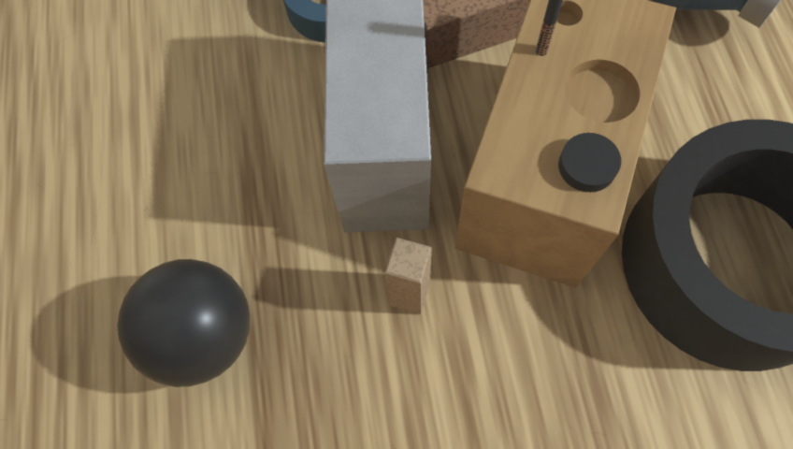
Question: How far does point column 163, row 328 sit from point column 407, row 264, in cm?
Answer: 10

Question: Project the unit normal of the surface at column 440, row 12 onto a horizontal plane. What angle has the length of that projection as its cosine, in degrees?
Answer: 90

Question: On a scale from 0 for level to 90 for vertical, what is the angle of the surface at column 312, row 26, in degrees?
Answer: 90

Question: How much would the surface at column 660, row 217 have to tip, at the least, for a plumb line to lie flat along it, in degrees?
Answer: 90

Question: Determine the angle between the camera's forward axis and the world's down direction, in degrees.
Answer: 22

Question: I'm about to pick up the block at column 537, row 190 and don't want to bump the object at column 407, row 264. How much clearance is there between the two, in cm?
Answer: 2

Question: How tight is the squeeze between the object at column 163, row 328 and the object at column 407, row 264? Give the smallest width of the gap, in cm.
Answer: 6

